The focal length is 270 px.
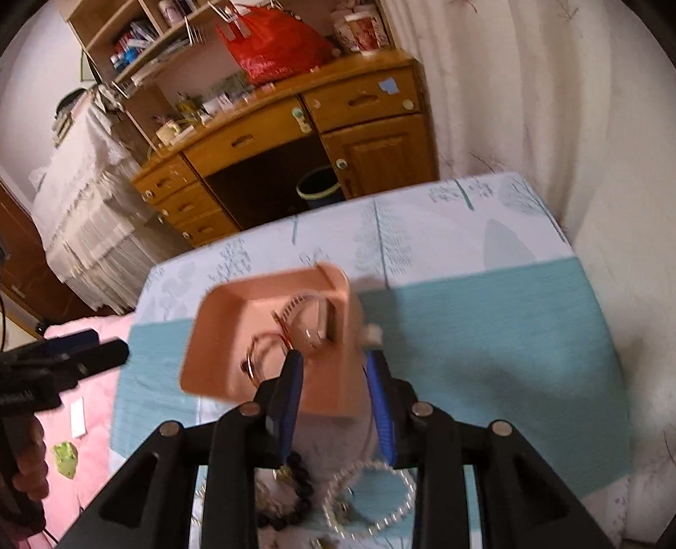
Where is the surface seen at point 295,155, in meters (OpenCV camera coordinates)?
(-0.209, -0.595, 1.248)

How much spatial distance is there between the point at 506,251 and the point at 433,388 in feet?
0.52

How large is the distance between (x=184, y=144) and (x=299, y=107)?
1.451 feet

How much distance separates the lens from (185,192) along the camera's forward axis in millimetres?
962

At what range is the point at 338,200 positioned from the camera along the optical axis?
1.15m

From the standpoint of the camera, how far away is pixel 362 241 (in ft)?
1.01

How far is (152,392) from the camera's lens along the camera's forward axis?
0.28 m

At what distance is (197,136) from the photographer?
762mm

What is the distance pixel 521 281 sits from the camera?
0.22m

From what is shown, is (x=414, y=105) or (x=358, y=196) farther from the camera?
(x=358, y=196)

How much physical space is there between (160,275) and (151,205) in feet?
3.08

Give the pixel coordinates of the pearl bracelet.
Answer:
[369, 500]

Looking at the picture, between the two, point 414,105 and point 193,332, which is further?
point 414,105

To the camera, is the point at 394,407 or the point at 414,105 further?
the point at 414,105

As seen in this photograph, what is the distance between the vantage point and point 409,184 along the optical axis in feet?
3.05

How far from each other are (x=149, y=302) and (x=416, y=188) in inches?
18.63

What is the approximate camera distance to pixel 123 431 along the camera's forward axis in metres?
0.26

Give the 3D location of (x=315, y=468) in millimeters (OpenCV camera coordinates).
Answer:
(-19, 162, 185)
